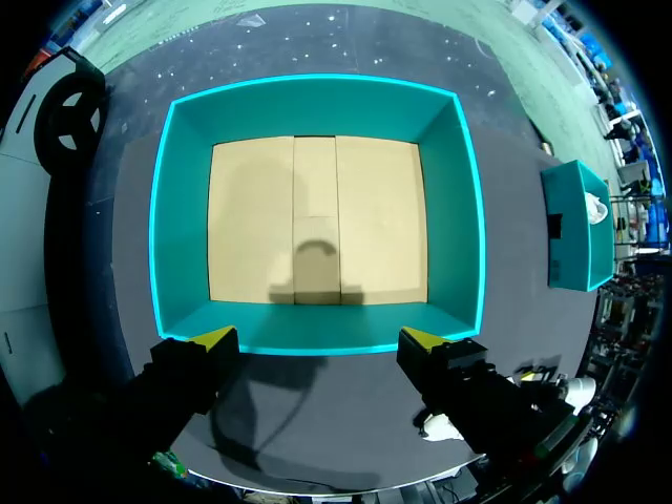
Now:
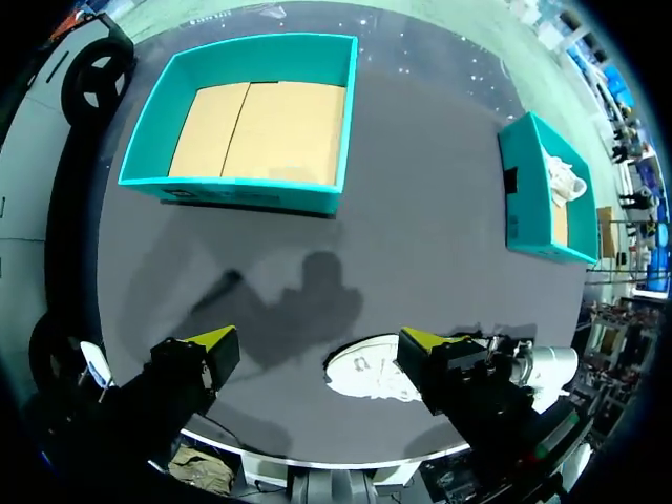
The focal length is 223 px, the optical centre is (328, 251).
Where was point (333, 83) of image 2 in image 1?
[406, 139]
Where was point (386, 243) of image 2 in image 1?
hidden
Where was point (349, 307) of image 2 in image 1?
hidden
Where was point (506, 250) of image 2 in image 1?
[548, 289]
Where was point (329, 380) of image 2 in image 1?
[425, 435]
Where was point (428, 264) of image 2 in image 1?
[497, 325]
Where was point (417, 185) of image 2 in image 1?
[492, 257]
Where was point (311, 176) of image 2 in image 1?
[405, 272]
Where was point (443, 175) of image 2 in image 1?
[509, 239]
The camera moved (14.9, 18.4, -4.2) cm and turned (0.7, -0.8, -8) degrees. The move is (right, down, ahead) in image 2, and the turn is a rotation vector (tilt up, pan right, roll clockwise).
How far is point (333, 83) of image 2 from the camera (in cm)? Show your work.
Match in image 1: (406, 139)
Lens distortion: too large to triangulate
Depth by eye: about 36.6 cm
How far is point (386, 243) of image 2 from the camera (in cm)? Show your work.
Match in image 1: hidden, so can't triangulate
Depth by eye: about 38.1 cm
